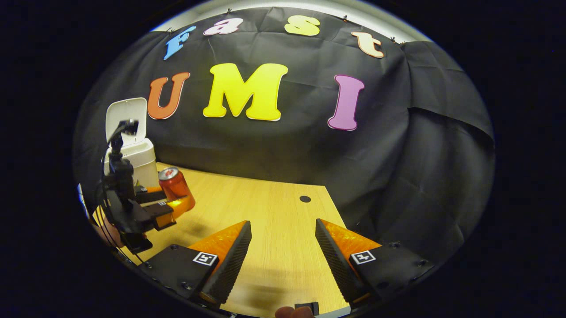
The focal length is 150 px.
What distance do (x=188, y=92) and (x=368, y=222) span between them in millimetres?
1415

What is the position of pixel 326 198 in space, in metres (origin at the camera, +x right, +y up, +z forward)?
(0.217, -0.201, 0.681)

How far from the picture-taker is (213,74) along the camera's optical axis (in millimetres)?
469

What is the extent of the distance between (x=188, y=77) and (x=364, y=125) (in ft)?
3.087

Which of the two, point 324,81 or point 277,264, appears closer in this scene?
point 277,264

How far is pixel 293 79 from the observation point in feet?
1.667

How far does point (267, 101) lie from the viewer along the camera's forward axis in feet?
1.770

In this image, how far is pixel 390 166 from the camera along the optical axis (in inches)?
26.46

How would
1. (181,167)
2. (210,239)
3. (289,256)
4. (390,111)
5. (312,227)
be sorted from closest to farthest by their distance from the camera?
(210,239), (289,256), (312,227), (390,111), (181,167)

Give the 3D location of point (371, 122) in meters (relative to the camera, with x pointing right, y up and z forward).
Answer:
(0.441, 0.236, 0.589)

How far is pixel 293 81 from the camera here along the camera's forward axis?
511 mm

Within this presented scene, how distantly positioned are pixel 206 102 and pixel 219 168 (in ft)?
1.273

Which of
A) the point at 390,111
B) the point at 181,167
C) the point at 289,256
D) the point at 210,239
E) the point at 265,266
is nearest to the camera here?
the point at 210,239

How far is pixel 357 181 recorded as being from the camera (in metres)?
0.744

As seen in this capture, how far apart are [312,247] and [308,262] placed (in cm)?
6.8

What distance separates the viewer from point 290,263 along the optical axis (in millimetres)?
319

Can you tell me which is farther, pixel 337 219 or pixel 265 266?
pixel 337 219

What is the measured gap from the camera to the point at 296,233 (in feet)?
1.455

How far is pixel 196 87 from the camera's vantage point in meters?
0.487

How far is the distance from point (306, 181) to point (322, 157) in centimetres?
17.6

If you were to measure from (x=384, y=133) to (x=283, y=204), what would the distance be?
2.223 ft

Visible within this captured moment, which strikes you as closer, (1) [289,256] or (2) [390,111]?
(1) [289,256]

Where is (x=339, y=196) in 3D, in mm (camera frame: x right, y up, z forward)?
(337, -227, 796)
